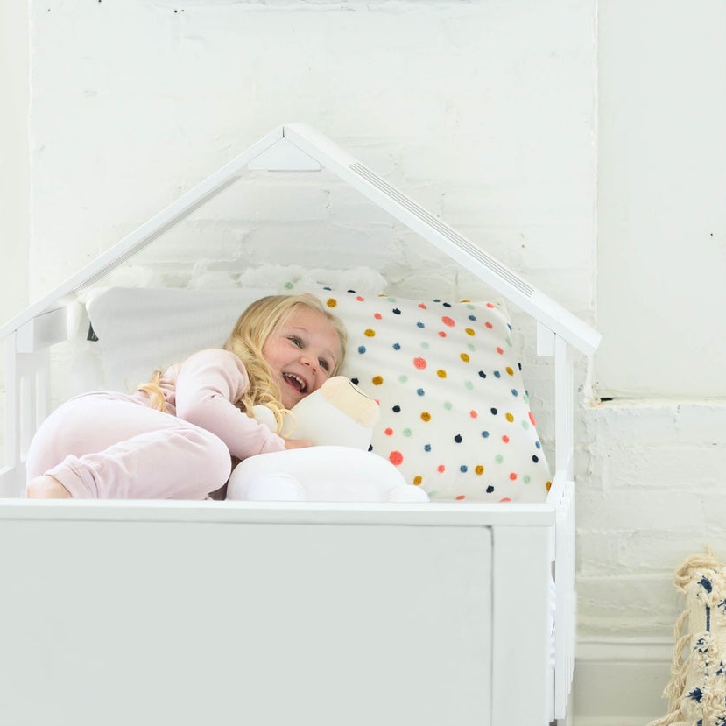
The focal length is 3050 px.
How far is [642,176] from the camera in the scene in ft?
18.3

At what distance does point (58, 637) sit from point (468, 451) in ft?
4.90

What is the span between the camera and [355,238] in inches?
217

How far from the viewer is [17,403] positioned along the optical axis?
501 cm

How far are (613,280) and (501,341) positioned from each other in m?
0.51

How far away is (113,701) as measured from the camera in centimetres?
348

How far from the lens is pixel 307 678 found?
3457mm

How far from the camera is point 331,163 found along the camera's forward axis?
15.4 ft

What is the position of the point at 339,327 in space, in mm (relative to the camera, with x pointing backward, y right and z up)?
(-5018, -39, 59)

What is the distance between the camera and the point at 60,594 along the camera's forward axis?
137 inches

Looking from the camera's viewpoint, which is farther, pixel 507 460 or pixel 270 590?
pixel 507 460

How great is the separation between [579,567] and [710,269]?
591 mm

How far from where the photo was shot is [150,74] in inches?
217

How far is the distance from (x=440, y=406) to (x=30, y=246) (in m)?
1.07

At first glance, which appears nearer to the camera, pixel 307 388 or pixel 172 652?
pixel 172 652

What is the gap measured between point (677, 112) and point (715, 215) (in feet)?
0.65

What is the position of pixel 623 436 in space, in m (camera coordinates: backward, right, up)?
(-5.50, 0.47, -0.13)

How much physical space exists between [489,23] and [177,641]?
7.16 feet

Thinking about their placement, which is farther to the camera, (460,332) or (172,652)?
(460,332)

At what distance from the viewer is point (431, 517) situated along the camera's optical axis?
3442mm

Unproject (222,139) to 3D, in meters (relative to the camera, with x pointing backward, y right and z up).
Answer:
(-5.50, -0.25, 0.40)
